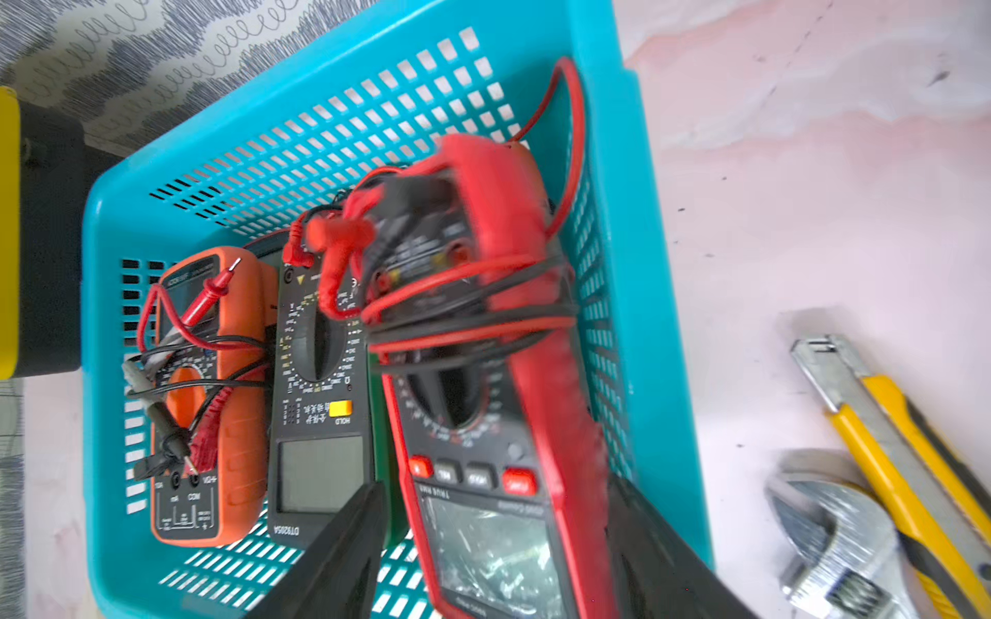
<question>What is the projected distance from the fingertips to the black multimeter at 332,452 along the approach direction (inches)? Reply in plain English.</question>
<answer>The black multimeter at 332,452 lies ahead of the gripper tips, along the gripper axis, by 3in.</answer>
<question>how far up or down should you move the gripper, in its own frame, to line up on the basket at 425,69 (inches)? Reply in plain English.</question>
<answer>The up/down move of the end effector in its own frame that lines it up with the basket at 425,69 is 4in up.</answer>
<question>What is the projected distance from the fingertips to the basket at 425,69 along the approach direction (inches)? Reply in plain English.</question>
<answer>The basket at 425,69 lies ahead of the gripper tips, along the gripper axis, by 5in.</answer>
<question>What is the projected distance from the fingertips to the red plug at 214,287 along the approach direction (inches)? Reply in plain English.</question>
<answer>The red plug at 214,287 lies ahead of the gripper tips, along the gripper axis, by 5in.</answer>
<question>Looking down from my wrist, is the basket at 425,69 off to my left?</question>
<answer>yes</answer>
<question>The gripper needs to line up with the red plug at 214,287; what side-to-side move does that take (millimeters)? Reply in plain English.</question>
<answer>Centering the tool tip on the red plug at 214,287 calls for a sideways translation of 170mm left.</answer>
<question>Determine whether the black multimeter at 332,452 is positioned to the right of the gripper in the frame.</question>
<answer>no</answer>
